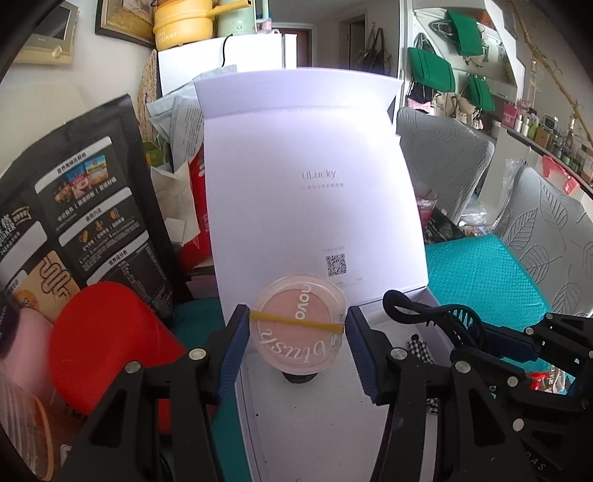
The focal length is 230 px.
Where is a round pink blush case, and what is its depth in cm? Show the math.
Position in the image: (299, 328)
Edge pixels: (252, 321), (342, 335)
Apparent size = sqrt((342 - 252)^2 + (335 - 321)^2) = 91 px
Actual size: about 4.6 cm
Distance from the camera = focal length * actual size / apparent size = 230 * 4.6 / 91 = 11.6 cm
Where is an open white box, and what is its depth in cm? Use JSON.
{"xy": [319, 438], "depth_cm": 16.4}
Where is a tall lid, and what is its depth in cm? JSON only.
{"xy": [311, 178], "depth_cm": 21.4}
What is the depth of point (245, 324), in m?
0.105
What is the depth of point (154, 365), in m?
0.106
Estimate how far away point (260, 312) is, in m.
0.112
